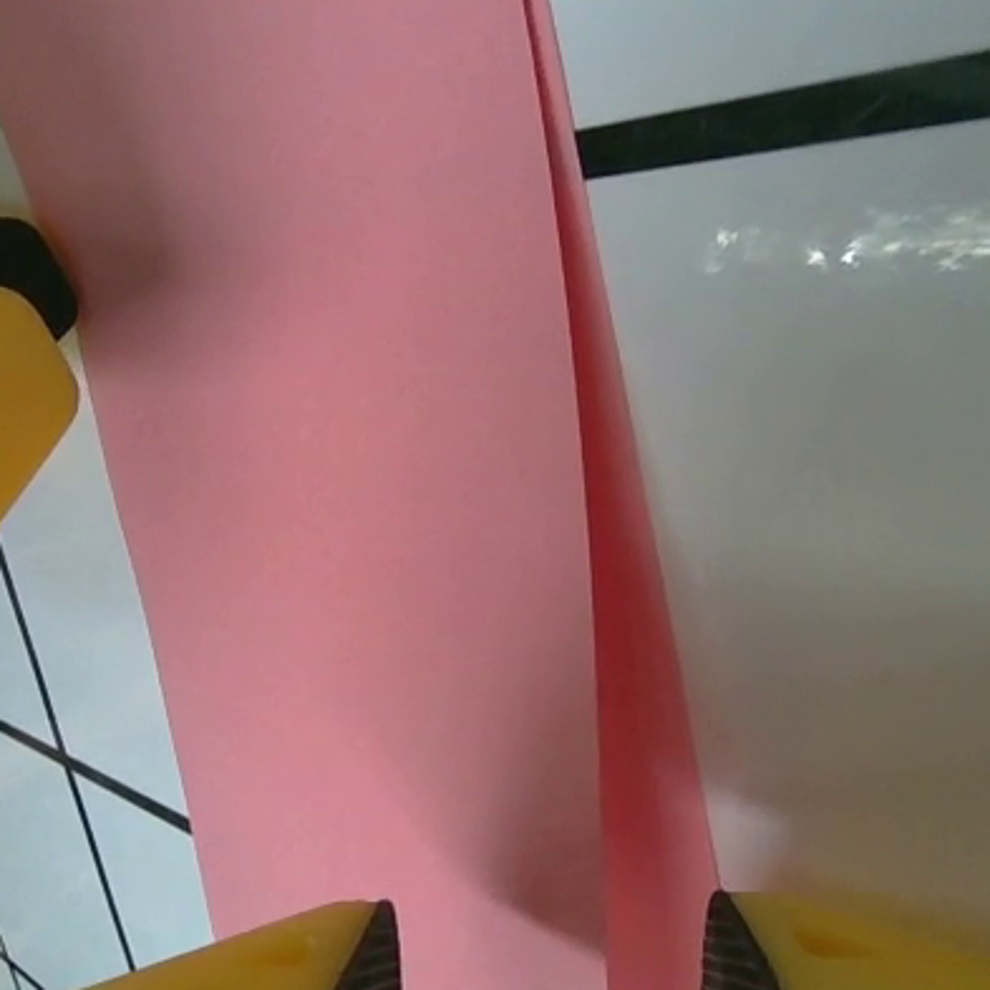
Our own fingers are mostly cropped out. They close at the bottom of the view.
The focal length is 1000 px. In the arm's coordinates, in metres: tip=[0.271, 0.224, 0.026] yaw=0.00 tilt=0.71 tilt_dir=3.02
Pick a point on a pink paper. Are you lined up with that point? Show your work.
Pink paper: pixel (288, 165)
Going straight down, the gripper lands at: (656, 857)
Gap right in the image ≈ -0.046 m
Gap up in the image ≈ 0.069 m
Image right, in the arm's axes = (cos(yaw), sin(yaw)) = (cos(0.00), sin(0.00)) = (1.000, 0.000)
Image up, in the arm's axes = (-sin(yaw), cos(yaw)) = (0.000, 1.000)
Move = gap right × image right + gap up × image up = -0.046 × (1.000, 0.000) + 0.069 × (0.000, 1.000) = (-0.046, 0.069) m
Goal = tip + move = (0.271, 0.224) + (-0.046, 0.069) = (0.225, 0.293) m
Distance to move = √((-0.046)² + 0.069²) = 0.083 m
Lined up (within 0.02 m)? 0.083 ≥ 0.02, so no
